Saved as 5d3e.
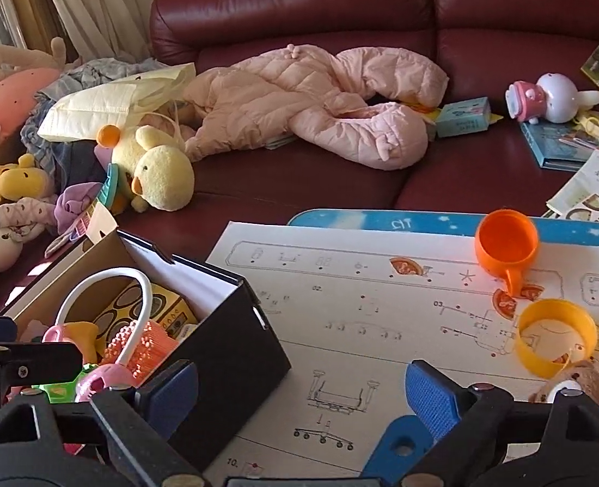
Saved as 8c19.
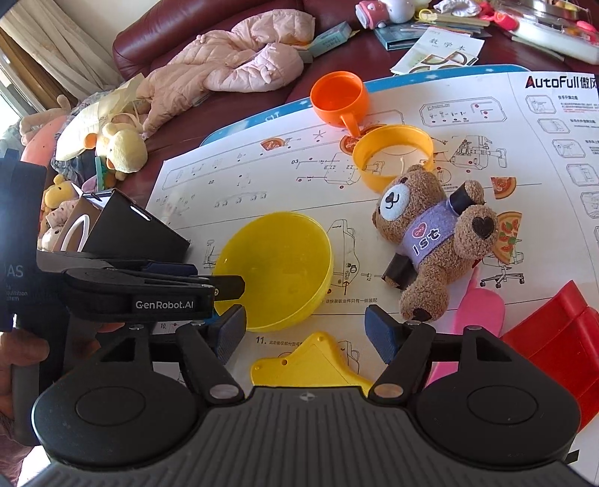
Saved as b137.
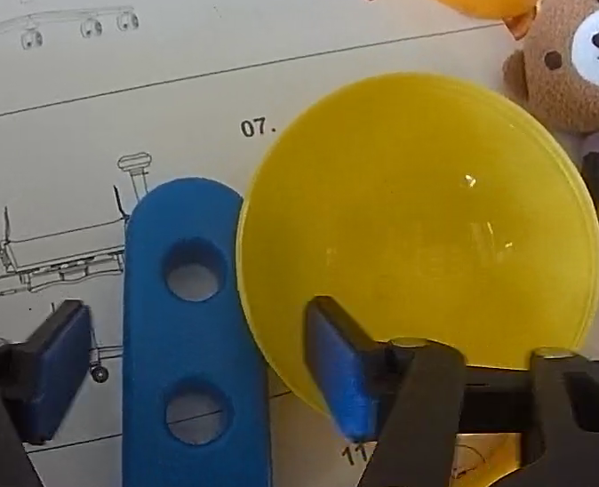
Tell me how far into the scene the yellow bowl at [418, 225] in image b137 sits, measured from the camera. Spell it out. eighteen centimetres
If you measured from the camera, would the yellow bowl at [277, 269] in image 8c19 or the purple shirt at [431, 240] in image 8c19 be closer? the purple shirt
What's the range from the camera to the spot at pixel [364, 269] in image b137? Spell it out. eighteen centimetres
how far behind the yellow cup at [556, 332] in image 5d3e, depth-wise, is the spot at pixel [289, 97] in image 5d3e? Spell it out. forty-eight centimetres
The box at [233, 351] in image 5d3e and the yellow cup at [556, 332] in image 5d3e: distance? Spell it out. twenty-nine centimetres
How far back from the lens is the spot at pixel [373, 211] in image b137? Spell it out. eighteen centimetres
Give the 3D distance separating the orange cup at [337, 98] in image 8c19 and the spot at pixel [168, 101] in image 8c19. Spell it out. fifty-five centimetres
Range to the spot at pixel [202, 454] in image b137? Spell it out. seventeen centimetres
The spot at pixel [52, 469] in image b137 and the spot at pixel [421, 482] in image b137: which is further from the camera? the spot at pixel [52, 469] in image b137
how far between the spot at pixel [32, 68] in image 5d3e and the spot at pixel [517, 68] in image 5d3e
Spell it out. one hundred forty-one centimetres
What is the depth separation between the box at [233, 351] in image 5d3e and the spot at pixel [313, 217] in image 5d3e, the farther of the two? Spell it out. twenty-six centimetres
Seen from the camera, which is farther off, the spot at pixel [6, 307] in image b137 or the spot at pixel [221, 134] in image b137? the spot at pixel [221, 134] in image b137
